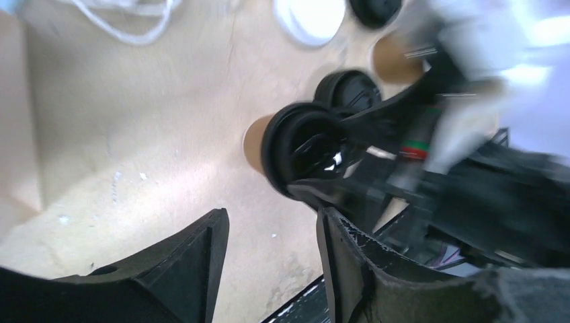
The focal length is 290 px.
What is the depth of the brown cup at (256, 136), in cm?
32.0
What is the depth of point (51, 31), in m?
0.228
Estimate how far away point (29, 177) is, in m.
0.231
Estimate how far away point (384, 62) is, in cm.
37.1
